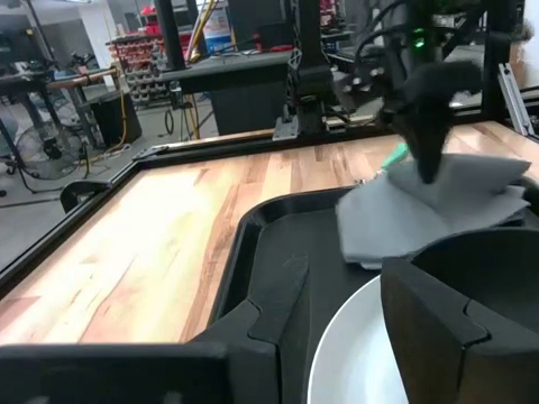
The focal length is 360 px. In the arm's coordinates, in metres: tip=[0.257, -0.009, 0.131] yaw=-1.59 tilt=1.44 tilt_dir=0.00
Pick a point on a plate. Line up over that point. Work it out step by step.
Plate: pixel (357, 350)
Where the gripper would land: below the image
Offset right in the image ≈ 0.001 m
Offset up in the image ≈ 0.089 m
Image right, in the arm's axes = (cos(yaw), sin(yaw)) = (cos(-1.59), sin(-1.59)) = (-0.019, -1.000)
Image up, in the arm's axes = (-sin(yaw), cos(yaw)) = (1.000, -0.019)
Move = offset right × image right + offset up × image up = 0.001 × (-0.019, -1.000) + 0.089 × (1.000, -0.019) = (0.089, -0.003) m
Goal = tip + move = (0.257, -0.009) + (0.089, -0.003) = (0.346, -0.012) m
Length of the move = √(0.089² + (-0.003)²) = 0.089 m
Lined up before the move (within 0.02 m)? 0.089 ≥ 0.02, so no
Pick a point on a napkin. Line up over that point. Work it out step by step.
Napkin: pixel (422, 208)
Where the gripper would land: below the image
Offset right in the image ≈ 0.091 m
Offset up in the image ≈ 0.260 m
Image right, in the arm's axes = (cos(yaw), sin(yaw)) = (cos(-1.59), sin(-1.59)) = (-0.019, -1.000)
Image up, in the arm's axes = (-sin(yaw), cos(yaw)) = (1.000, -0.019)
Move = offset right × image right + offset up × image up = 0.091 × (-0.019, -1.000) + 0.260 × (1.000, -0.019) = (0.258, -0.096) m
Goal = tip + move = (0.257, -0.009) + (0.258, -0.096) = (0.515, -0.105) m
Length of the move = √(0.258² + (-0.096)²) = 0.275 m
Lined up before the move (within 0.02 m)? 0.275 ≥ 0.02, so no
